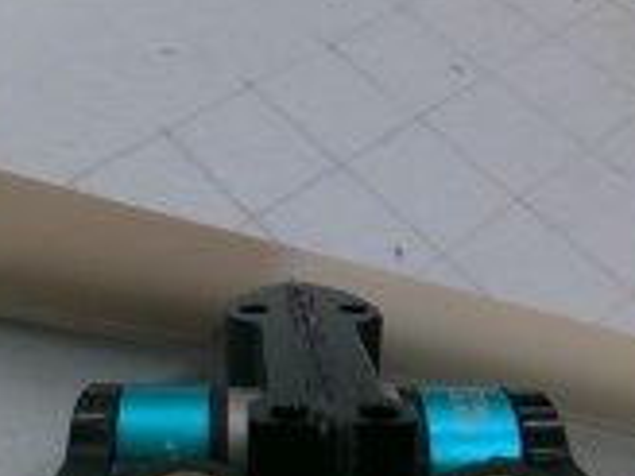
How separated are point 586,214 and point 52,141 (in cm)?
9.2

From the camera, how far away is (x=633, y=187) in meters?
0.155

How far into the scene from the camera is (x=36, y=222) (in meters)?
0.100

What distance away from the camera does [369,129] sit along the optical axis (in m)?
0.155

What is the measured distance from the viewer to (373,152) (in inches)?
5.95

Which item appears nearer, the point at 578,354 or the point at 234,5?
the point at 578,354

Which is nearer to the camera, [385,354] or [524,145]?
[385,354]

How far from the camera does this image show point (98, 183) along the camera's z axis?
0.452ft

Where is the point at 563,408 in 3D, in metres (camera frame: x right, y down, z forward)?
(0.029, 0.021, 0.105)

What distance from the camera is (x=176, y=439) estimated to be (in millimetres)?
79

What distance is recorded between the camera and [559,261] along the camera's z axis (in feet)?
0.466

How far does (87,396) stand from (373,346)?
0.032m

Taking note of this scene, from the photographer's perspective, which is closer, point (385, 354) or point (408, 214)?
point (385, 354)

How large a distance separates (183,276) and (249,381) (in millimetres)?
16

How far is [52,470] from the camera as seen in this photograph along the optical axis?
0.106 m

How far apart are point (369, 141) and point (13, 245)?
73mm

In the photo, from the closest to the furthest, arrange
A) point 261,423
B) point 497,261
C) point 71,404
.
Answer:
point 261,423
point 71,404
point 497,261

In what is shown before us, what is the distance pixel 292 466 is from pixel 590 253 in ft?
0.282

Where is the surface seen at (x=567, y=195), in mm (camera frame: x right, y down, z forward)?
(42, -7, 151)

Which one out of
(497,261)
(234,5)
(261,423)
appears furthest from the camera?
(234,5)

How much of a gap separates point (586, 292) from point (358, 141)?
0.046 m

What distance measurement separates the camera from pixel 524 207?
14.8cm

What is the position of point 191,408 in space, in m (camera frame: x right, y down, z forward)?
(-0.012, 0.017, 0.080)
